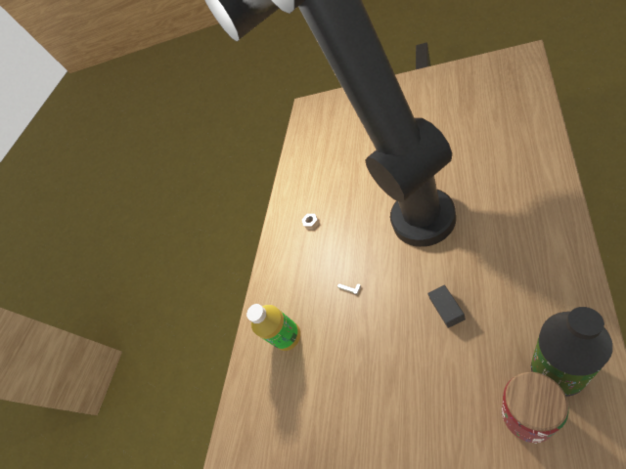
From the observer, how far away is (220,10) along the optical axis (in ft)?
1.92

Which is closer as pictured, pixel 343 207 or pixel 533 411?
pixel 533 411

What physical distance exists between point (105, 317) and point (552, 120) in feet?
7.98

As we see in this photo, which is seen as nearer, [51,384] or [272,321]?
[272,321]

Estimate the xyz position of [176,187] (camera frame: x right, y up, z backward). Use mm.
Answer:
(-981, 341, -2724)

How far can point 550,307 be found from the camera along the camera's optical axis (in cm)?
59.3

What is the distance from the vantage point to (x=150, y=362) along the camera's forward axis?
199.0 centimetres

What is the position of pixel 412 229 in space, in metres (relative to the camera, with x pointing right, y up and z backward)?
(0.188, 0.010, -0.718)

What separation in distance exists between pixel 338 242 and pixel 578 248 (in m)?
0.42

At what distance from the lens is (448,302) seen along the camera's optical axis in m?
0.63

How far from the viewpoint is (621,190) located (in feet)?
5.06

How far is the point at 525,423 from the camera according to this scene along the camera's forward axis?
42.3cm

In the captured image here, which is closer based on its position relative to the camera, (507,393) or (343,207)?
(507,393)

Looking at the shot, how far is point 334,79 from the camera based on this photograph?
2686 millimetres

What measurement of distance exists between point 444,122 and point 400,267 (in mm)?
379

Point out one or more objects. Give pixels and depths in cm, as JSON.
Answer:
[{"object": "jar", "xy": [534, 406], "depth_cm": 42.7}, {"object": "block", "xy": [446, 306], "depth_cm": 62.6}, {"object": "bottle", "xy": [572, 349], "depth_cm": 40.4}]

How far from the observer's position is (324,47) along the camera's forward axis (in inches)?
19.42

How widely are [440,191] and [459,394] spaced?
365 mm
